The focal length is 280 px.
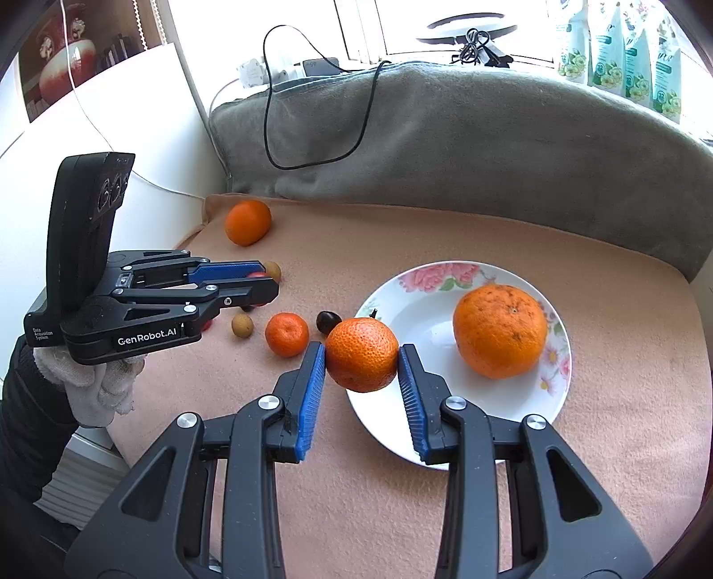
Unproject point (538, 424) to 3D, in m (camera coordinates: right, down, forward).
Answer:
(0.054, 0.043, 0.061)

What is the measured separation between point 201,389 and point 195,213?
0.364 m

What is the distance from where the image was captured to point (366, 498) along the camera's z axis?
147 millimetres

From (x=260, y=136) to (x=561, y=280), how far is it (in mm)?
454

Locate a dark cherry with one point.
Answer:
(327, 321)

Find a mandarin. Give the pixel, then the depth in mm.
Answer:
[362,353], 113 mm

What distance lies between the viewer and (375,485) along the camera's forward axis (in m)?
0.153

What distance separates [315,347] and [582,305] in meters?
0.258

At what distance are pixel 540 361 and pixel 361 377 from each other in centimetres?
15.4

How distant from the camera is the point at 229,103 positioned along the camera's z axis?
1.212 ft

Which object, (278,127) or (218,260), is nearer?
(278,127)

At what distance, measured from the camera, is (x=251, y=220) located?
1.220 ft

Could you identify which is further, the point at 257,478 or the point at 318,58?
the point at 318,58

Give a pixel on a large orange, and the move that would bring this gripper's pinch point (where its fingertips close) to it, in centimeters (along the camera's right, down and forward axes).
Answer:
(500, 331), offset (9.0, -0.5, 2.9)

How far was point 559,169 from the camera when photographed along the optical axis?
21.0cm

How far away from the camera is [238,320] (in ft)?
0.880

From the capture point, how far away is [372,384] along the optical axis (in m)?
0.115

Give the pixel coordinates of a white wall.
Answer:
[89,147]

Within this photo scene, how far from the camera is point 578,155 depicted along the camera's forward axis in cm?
18.7

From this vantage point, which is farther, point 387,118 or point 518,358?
point 387,118

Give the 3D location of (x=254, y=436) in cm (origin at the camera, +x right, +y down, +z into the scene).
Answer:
(-2.8, 4.1, 6.1)
